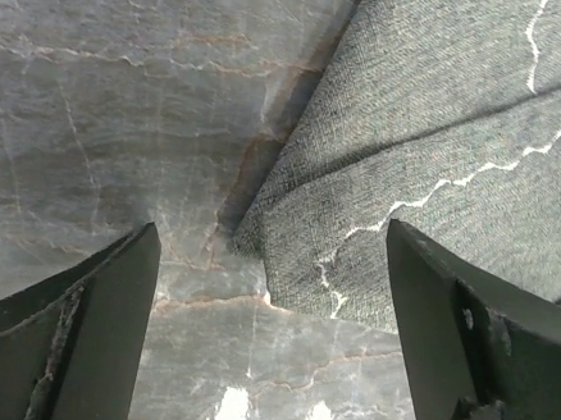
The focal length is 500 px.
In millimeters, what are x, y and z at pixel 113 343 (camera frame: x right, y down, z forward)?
(-37, 29, 112)

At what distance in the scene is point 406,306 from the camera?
5.11 inches

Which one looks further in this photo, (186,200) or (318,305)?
(318,305)

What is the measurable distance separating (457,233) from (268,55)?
0.11 meters

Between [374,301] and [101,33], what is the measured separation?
0.13 metres

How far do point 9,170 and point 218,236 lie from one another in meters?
0.07

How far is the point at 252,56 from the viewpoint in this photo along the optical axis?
151 millimetres

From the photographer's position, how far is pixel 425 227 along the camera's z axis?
0.19 metres

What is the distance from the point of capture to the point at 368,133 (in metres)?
0.17

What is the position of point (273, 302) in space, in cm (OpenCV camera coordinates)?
(-0.2, 3.1, 17.4)

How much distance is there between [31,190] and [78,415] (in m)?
0.07

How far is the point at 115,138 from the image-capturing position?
14.1 centimetres

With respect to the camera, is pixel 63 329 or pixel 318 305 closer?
pixel 63 329

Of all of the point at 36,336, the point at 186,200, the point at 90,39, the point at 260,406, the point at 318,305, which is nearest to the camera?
the point at 36,336

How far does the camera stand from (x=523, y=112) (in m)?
0.20

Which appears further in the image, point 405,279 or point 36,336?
point 405,279

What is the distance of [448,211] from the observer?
0.20 metres

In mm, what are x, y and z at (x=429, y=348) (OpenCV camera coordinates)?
(33, 30, 112)

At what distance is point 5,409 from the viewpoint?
69mm

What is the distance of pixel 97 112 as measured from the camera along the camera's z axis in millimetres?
136

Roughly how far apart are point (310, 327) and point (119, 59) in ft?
0.42

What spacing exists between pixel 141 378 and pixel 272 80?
4.36 inches

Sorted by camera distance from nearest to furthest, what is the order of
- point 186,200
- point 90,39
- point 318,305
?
1. point 90,39
2. point 186,200
3. point 318,305
